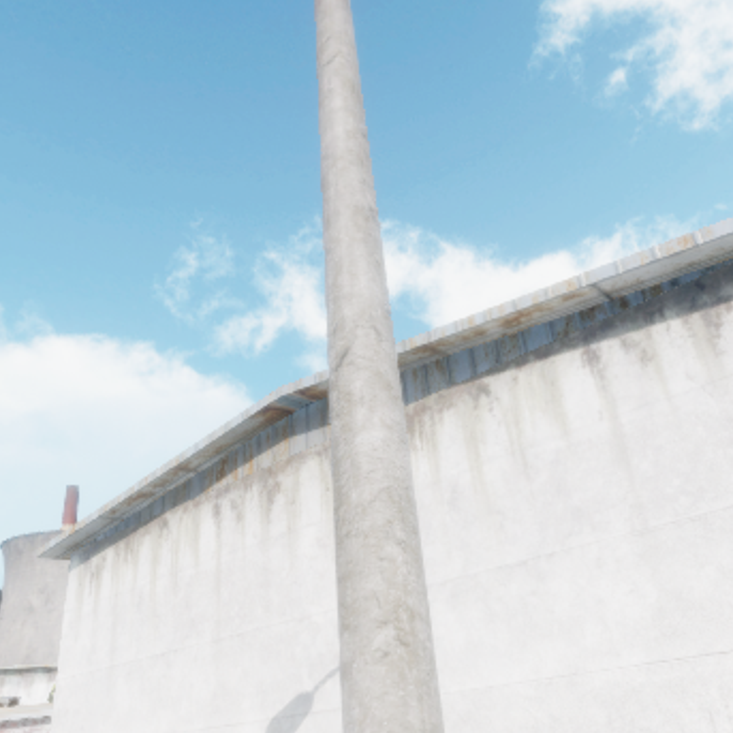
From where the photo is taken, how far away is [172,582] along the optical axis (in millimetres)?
13852

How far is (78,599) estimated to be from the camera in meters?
16.2

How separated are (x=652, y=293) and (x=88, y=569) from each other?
1372 centimetres

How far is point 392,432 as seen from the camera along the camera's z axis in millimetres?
3230

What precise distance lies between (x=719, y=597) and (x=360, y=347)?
5.66 meters

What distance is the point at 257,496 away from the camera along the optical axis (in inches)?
501

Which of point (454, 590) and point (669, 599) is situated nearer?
point (669, 599)

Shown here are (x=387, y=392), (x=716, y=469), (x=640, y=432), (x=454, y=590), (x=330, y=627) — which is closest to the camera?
(x=387, y=392)

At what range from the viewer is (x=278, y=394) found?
39.7 ft

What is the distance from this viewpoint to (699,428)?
7.42m

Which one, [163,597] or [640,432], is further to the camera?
[163,597]

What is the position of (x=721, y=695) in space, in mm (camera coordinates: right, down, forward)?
(3579, 3321, 6616)

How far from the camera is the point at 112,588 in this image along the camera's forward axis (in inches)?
603

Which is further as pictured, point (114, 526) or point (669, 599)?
point (114, 526)

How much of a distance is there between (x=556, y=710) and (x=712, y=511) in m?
2.92

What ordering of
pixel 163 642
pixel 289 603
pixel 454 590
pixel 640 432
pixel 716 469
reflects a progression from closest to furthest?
pixel 716 469 → pixel 640 432 → pixel 454 590 → pixel 289 603 → pixel 163 642

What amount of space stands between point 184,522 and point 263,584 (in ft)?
9.51

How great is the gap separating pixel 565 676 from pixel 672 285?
4831mm

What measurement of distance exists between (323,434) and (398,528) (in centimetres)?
895

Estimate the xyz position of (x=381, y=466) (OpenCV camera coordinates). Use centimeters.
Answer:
(8, 46, 313)

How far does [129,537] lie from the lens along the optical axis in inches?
607

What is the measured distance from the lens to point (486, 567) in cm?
895

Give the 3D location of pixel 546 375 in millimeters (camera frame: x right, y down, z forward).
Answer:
(2459, 131, 9060)
